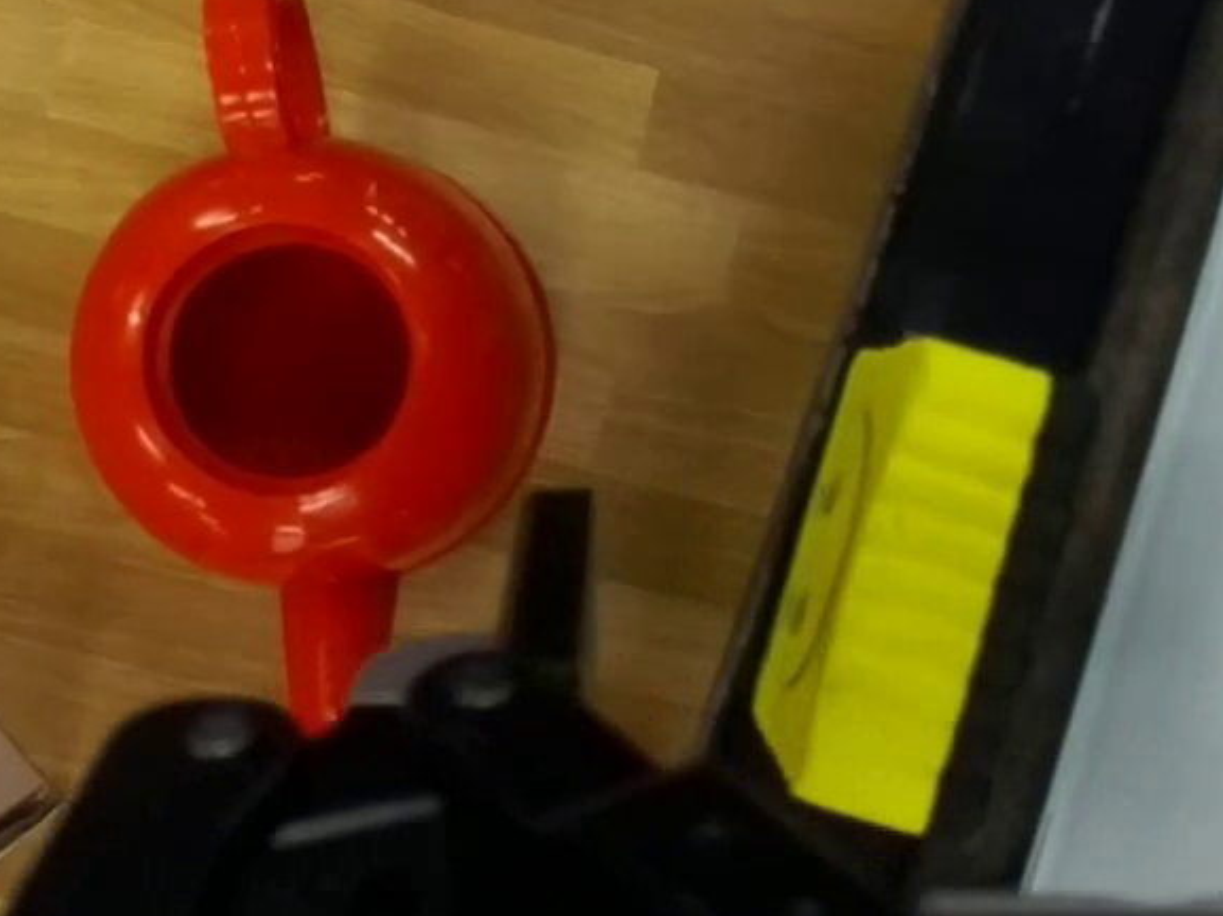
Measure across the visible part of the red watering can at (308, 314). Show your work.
Real size ≈ 10.0 cm
Opposite edges: (103, 485), (459, 189)
Apparent size = √((459 - 103)² + (485 - 189)²) = 463 px
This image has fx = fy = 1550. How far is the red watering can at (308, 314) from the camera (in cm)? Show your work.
Depth = focal length × real size / apparent size = 1550 × 10.0 / 463 = 33.5 cm
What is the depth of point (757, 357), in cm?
42.1
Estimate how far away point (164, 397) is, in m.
0.333
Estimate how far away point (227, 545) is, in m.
0.333
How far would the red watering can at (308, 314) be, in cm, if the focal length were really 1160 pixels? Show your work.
Depth = focal length × real size / apparent size = 1160 × 10.0 / 463 = 25.1 cm
